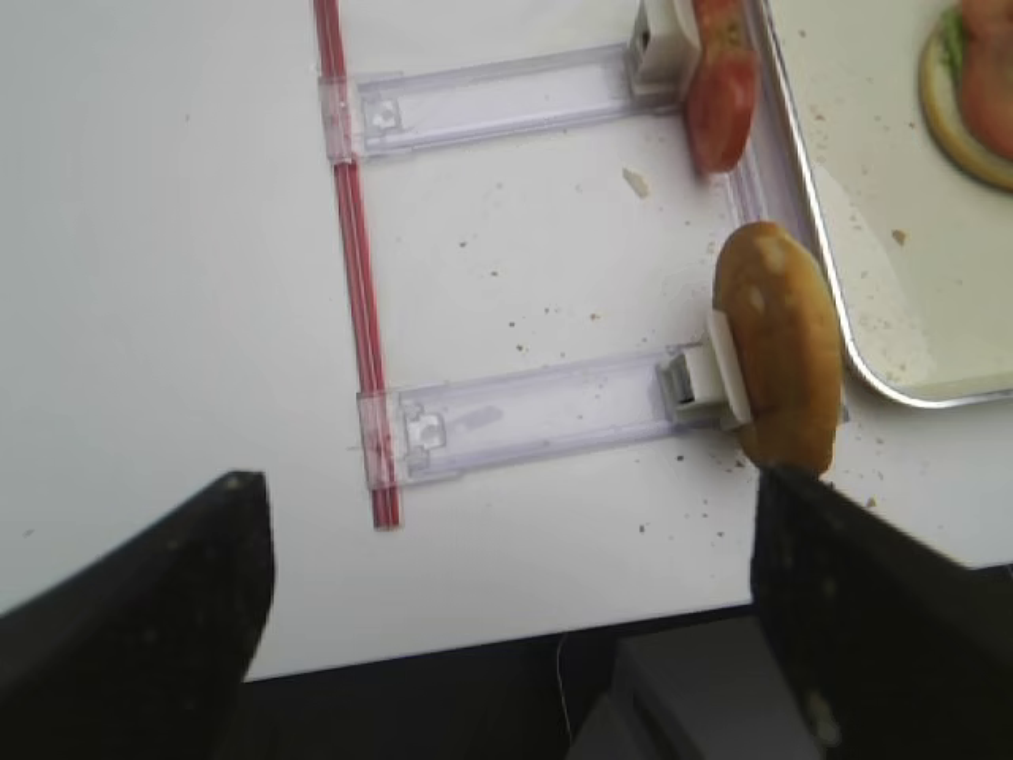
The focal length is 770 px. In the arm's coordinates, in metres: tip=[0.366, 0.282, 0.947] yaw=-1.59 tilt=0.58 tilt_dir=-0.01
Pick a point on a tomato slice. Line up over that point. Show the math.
Tomato slice: pixel (986, 83)
Where the gripper would land: (510, 509)
Gap right in the image ≈ 0.189 m
Gap up in the image ≈ 0.165 m
Image right, in the arm's axes = (cos(yaw), sin(yaw)) = (cos(-1.59), sin(-1.59)) = (-0.019, -1.000)
Image up, in the arm's axes = (-sin(yaw), cos(yaw)) = (1.000, -0.019)
Move = gap right × image right + gap up × image up = 0.189 × (-0.019, -1.000) + 0.165 × (1.000, -0.019) = (0.161, -0.192) m
Target = tip + move = (0.366, 0.282) + (0.161, -0.192) = (0.527, 0.090) m
Distance to move = √(0.161² + (-0.192)²) = 0.251 m
Lined up already (within 0.02 m)? 0.251 ≥ 0.02, so no
